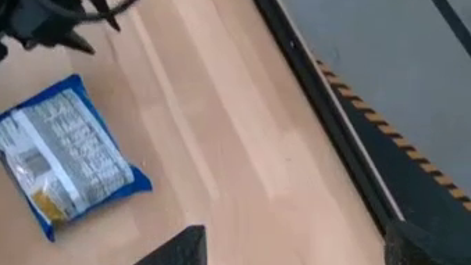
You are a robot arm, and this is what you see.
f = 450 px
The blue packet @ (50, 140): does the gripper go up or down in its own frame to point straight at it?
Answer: down
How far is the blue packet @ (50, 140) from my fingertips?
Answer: 38.4 cm
